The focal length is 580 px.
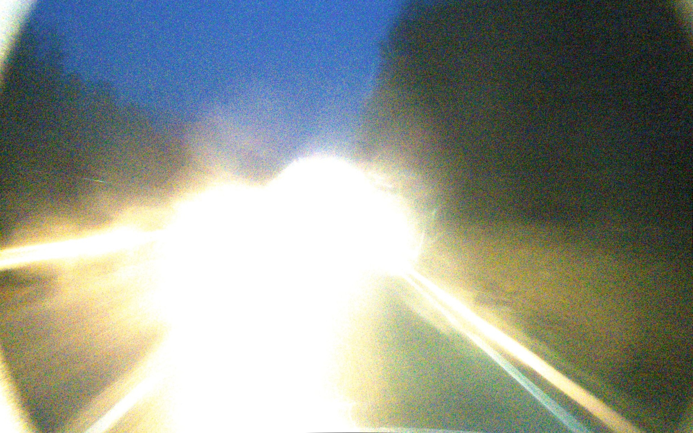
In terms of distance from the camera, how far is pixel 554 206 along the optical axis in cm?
1518

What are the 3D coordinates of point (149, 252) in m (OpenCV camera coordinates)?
(-6.92, 1.28, 19.87)

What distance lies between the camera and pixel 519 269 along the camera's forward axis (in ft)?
42.3

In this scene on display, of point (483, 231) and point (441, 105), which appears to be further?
point (441, 105)

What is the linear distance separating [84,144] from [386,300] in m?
48.1

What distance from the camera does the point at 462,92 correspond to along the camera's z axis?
27548mm

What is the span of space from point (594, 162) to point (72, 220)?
40.6m

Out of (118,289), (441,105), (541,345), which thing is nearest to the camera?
(541,345)

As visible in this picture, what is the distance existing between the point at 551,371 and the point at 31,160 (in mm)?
47018

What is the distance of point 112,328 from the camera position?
741 cm

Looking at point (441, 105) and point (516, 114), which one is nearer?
point (516, 114)

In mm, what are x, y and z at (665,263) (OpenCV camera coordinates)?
(4571, 701, 8516)

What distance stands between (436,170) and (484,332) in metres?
33.6

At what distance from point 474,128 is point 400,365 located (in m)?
22.1

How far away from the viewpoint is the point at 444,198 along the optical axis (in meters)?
31.1

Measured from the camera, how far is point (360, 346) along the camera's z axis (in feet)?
22.1

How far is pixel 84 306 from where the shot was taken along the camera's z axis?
353 inches

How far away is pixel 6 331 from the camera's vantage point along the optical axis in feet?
23.2

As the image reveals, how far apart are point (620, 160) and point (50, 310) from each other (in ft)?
36.0

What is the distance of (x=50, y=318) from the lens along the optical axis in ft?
26.2

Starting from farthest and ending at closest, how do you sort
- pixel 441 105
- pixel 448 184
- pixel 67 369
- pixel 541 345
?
pixel 448 184
pixel 441 105
pixel 541 345
pixel 67 369

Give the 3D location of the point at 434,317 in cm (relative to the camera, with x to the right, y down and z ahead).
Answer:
(125, 151, 883)

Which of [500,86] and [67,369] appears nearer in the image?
[67,369]
